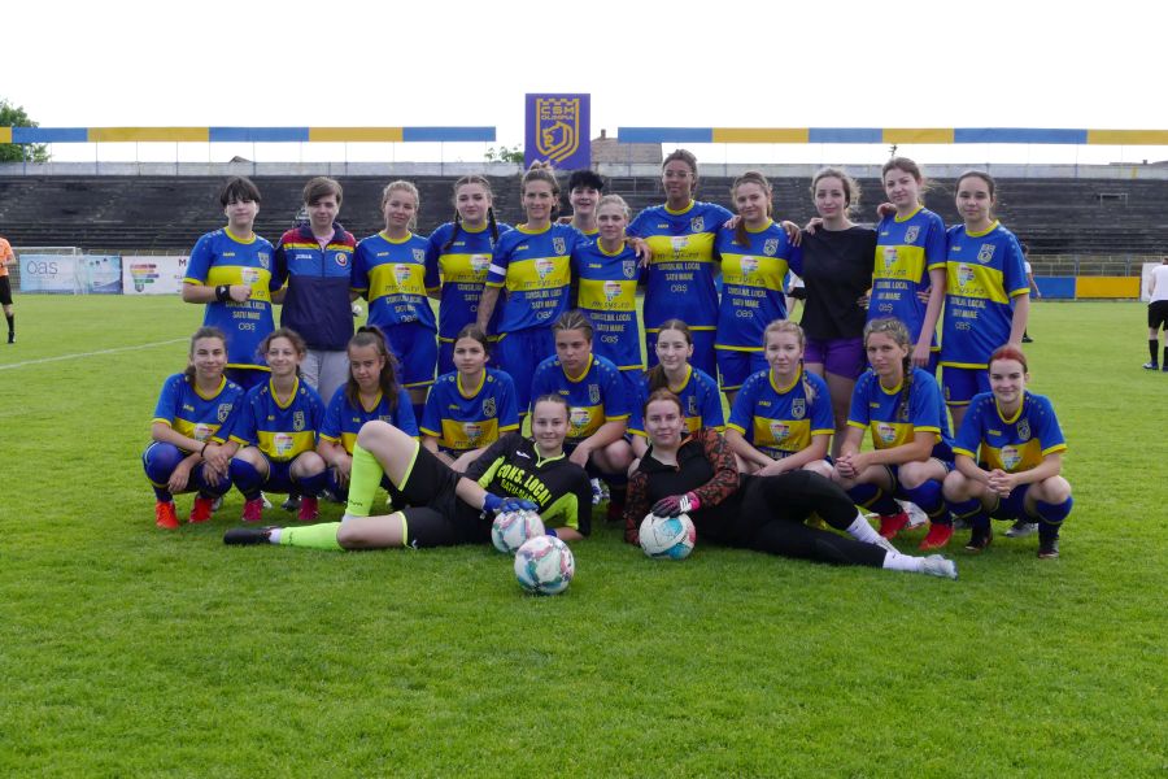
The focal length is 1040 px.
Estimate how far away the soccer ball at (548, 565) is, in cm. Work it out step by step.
Edges: (513, 565), (575, 565)
Actual span ≈ 22.2 cm
Span in pixels = 575 − 513 = 62 px
Distance = focal length × actual span / span in pixels = 1040 × 22.2 / 62 = 372.4 cm
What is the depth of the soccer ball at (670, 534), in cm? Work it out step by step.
Edges: (638, 536), (696, 536)
Actual span ≈ 23.6 cm
Span in pixels = 696 − 638 = 58 px
Distance = focal length × actual span / span in pixels = 1040 × 23.6 / 58 = 423.2 cm
